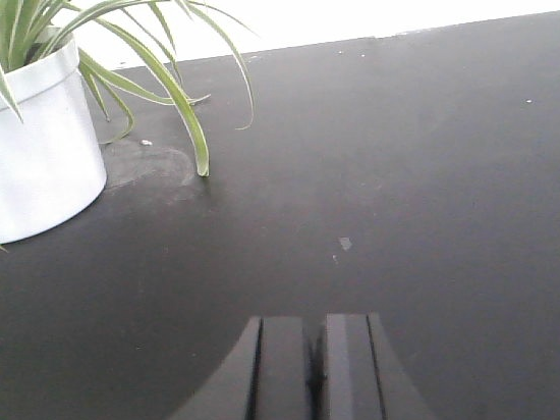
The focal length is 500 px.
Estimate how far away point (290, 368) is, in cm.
9.8
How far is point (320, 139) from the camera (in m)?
0.492
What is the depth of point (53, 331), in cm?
32.3
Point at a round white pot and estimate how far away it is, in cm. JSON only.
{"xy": [52, 170], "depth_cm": 40.3}
